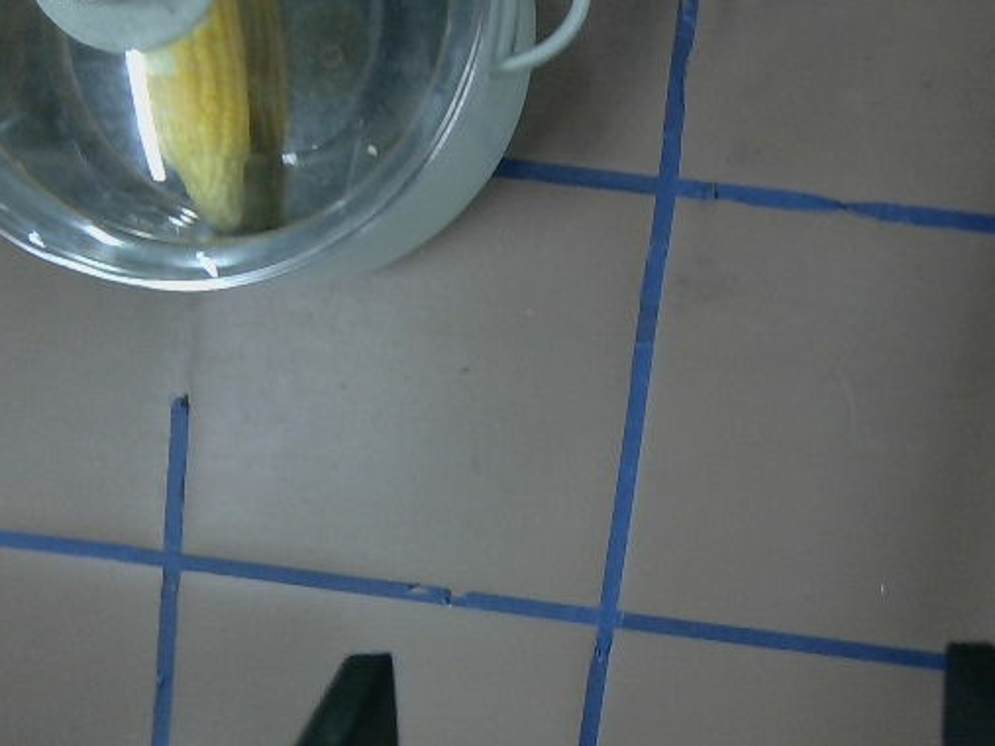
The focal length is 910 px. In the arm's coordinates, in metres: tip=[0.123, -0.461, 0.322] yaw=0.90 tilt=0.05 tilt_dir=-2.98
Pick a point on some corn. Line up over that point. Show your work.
Corn: at (214, 83)
Spot straight below the gripper: (642, 397)
Error right in the picture ≈ -0.182 m
Error up in the picture ≈ 0.152 m
Picture right, in the arm's axes = (cos(yaw), sin(yaw)) = (cos(0.90), sin(0.90)) = (0.622, 0.783)
Picture up, in the arm's axes = (-sin(yaw), cos(yaw)) = (-0.783, 0.622)
Move = error right × picture right + error up × picture up = -0.182 × (0.622, 0.783) + 0.152 × (-0.783, 0.622) = (-0.232, -0.048) m
Target = tip + move = (0.123, -0.461) + (-0.232, -0.048) = (-0.109, -0.509) m
Distance to move = √((-0.232)² + (-0.048)²) = 0.237 m
Lined up to begin with (within 0.02 m)? 0.237 ≥ 0.02, so no
